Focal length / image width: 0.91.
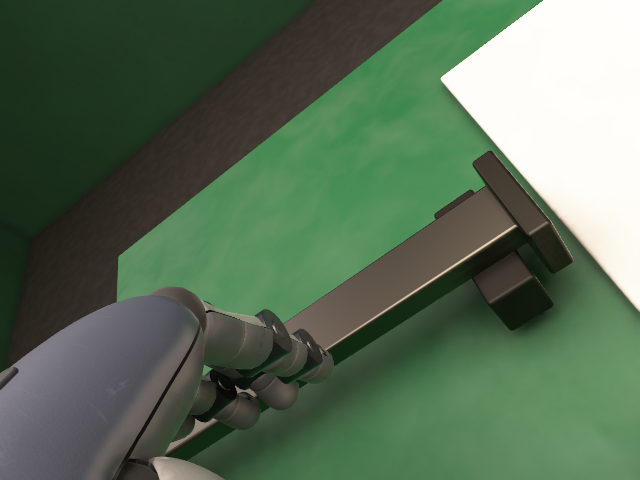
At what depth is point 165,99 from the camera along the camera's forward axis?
256.2 centimetres

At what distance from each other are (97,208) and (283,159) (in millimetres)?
2302

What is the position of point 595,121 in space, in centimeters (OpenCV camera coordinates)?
(15.5, -6.7, 33.0)

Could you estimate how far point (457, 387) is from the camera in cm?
30.0

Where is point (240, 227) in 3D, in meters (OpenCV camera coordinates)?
(-0.067, -0.011, 0.495)

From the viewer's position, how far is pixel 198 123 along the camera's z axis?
8.076ft

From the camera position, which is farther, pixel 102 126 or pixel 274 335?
pixel 102 126

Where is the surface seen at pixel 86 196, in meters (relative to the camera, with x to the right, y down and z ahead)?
(-1.097, -0.204, 2.758)

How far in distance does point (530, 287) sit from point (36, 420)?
22.7 centimetres

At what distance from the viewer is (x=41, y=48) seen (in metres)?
2.309

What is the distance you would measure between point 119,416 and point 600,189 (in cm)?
28.0

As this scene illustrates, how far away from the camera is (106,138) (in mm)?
2616

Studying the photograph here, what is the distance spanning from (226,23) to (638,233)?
93.27 inches

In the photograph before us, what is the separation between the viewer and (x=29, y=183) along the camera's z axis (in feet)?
8.767

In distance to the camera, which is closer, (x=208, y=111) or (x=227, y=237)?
(x=227, y=237)

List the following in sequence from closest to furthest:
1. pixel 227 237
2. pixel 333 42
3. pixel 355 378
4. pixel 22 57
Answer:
pixel 355 378 → pixel 227 237 → pixel 333 42 → pixel 22 57

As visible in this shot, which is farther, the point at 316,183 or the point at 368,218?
the point at 316,183

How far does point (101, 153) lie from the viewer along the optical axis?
2658 mm

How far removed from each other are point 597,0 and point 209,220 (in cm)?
34.6

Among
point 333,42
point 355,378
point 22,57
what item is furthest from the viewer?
point 22,57

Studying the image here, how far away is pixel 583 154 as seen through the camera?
1.058 ft

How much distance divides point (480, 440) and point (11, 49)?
8.279 ft

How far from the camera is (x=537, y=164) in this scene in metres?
0.337
